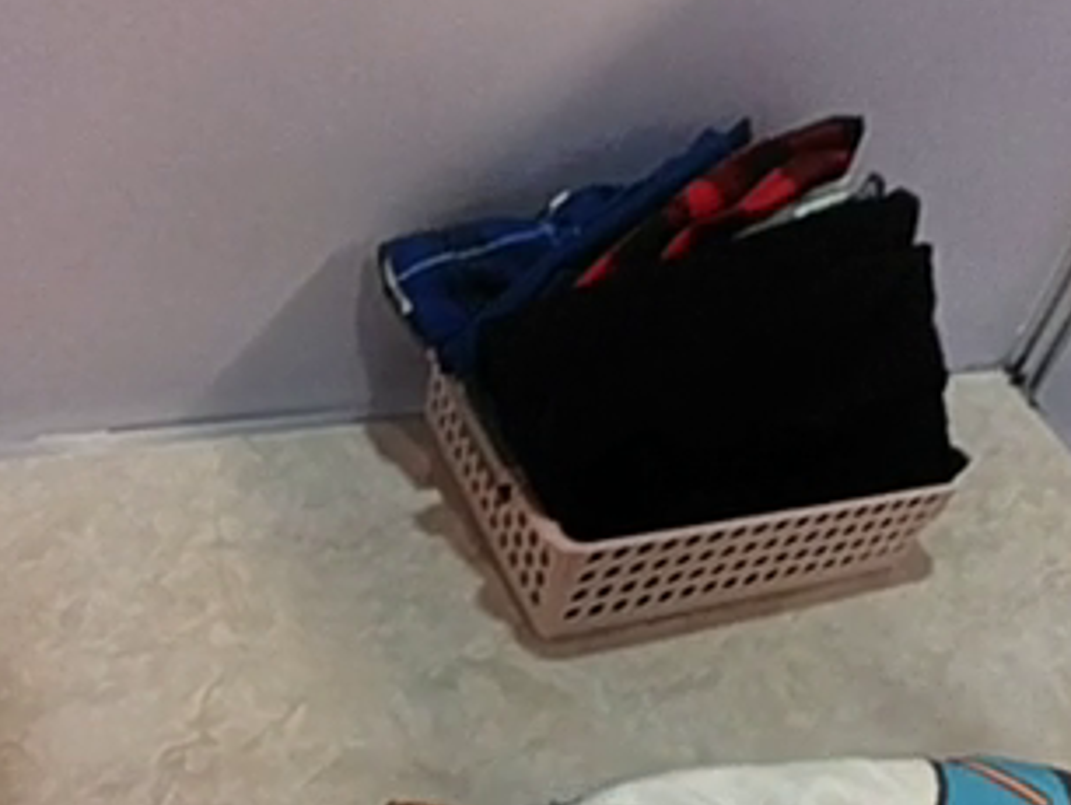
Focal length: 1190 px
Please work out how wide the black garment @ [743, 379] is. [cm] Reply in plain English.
14.6 cm
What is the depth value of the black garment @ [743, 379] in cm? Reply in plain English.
Estimated at 65.8 cm.
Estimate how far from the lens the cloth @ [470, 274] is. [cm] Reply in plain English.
Maybe 65.3 cm.
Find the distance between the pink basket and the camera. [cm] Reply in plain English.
Looks like 62.1 cm.
